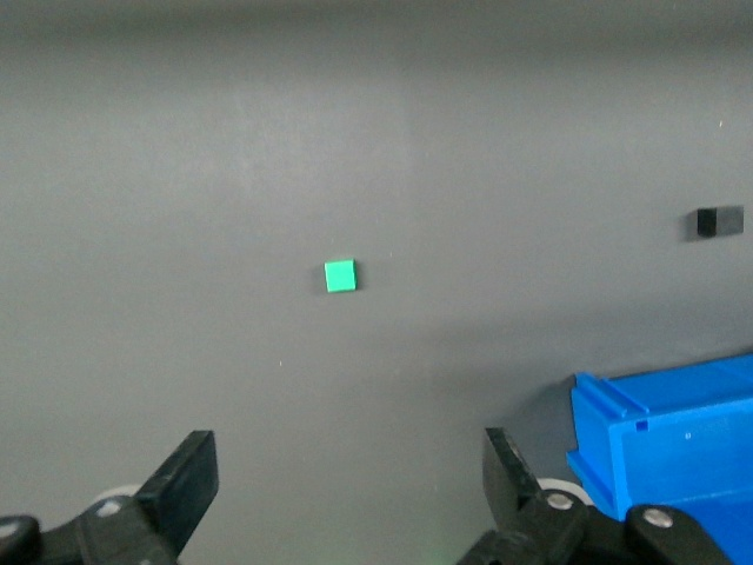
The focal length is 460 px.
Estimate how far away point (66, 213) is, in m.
0.594
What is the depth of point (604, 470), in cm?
54.8
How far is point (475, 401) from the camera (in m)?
0.636
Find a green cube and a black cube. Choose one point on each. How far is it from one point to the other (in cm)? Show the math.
Green cube: pixel (339, 277), depth ≈ 60.0 cm
Black cube: pixel (718, 223), depth ≈ 58.9 cm
Gap across the image ≈ 49.9 cm
Depth gap = 60.0 - 58.9 = 1.1 cm
Total distance = √(gap across the image² + depth gap²) = √(49.9² + 1.1²) = 49.9 cm
